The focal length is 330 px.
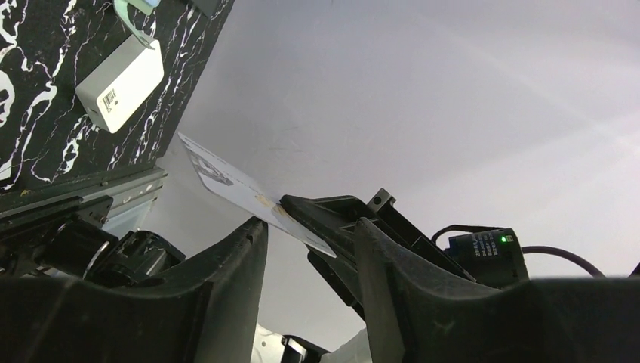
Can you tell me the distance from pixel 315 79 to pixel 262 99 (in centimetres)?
11.1

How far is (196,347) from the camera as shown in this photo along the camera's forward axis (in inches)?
2.48

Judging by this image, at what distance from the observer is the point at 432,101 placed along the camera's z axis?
0.651 metres

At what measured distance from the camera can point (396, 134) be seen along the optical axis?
26.10 inches

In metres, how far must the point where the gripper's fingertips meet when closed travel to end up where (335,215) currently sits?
0.071

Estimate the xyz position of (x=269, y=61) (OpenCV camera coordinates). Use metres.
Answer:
(-0.086, -0.238, 0.631)

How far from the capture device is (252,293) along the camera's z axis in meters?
0.117

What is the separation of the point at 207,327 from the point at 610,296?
0.219 feet

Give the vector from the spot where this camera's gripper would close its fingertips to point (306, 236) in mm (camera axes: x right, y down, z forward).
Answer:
(-1, 9, 23)

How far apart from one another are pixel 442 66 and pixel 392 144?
18.0 centimetres

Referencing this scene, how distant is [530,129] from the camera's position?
650 millimetres

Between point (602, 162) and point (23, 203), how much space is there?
935 millimetres

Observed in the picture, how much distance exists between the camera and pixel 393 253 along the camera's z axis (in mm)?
98

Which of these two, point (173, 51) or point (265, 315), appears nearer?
point (173, 51)

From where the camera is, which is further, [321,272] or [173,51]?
[173,51]

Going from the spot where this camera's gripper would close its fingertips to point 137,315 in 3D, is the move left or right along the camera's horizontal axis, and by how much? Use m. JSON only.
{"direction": "left", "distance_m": 0.022}

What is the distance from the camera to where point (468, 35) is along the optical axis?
63.0 cm

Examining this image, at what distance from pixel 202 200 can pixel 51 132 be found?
38.5 cm

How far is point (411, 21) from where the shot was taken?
2.053ft

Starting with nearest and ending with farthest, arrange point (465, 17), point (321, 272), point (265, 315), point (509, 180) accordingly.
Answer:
point (321, 272) < point (465, 17) < point (509, 180) < point (265, 315)

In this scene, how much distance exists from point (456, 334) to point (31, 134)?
0.369 meters

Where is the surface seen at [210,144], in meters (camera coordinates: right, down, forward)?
(-0.208, -0.080, 0.659)

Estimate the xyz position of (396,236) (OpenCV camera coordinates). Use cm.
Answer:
(5.6, 3.5, 22.3)

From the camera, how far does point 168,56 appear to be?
45.2 cm

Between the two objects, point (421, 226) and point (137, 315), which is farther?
point (421, 226)

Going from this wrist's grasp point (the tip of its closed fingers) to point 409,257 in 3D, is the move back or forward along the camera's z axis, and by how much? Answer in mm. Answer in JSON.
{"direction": "back", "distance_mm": 53}

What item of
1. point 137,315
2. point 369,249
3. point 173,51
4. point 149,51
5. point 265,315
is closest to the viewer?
point 137,315
